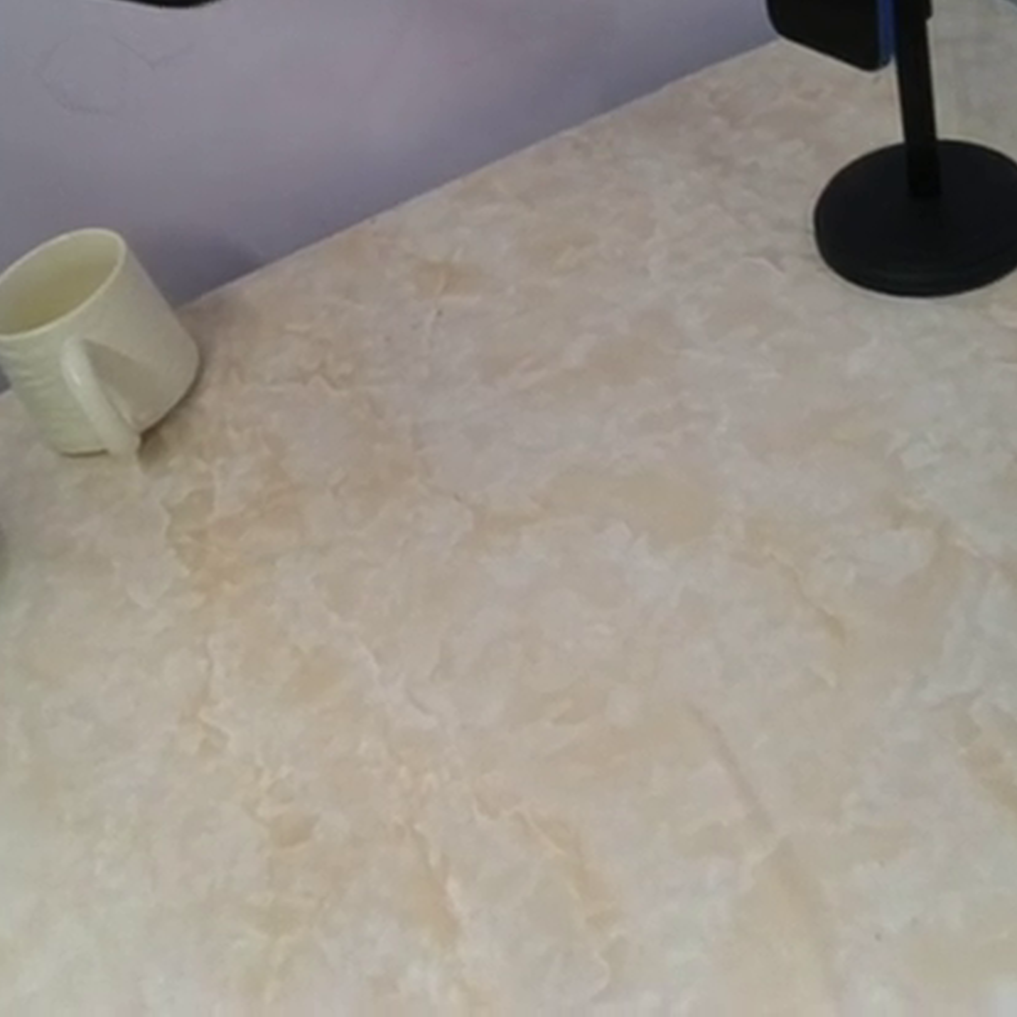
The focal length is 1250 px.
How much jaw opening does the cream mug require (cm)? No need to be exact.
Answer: 10
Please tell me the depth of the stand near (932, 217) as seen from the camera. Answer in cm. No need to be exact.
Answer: 58
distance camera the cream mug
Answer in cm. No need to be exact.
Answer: 63
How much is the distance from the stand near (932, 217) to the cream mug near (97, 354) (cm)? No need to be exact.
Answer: 42
